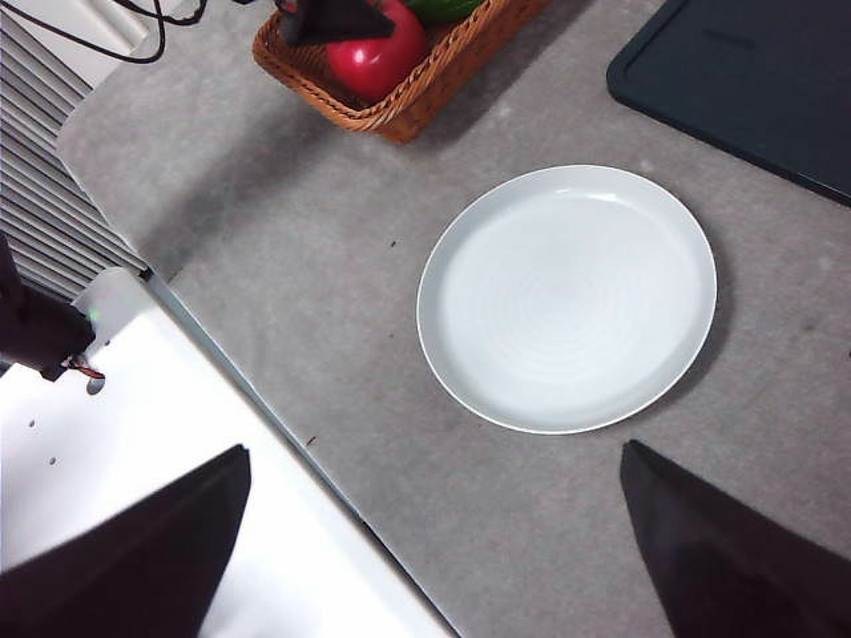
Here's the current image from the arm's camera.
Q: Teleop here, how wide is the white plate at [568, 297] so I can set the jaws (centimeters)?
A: The span of the white plate at [568, 297] from edge to edge is 18.7 centimeters.
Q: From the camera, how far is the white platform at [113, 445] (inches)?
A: From the viewpoint of this photo, the white platform at [113, 445] is 19.0 inches away.
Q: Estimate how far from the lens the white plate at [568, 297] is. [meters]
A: In this image, the depth of the white plate at [568, 297] is roughly 0.389 meters.
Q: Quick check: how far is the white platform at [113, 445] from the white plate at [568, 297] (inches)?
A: Going straight from the white platform at [113, 445] to the white plate at [568, 297] covers 14.8 inches.
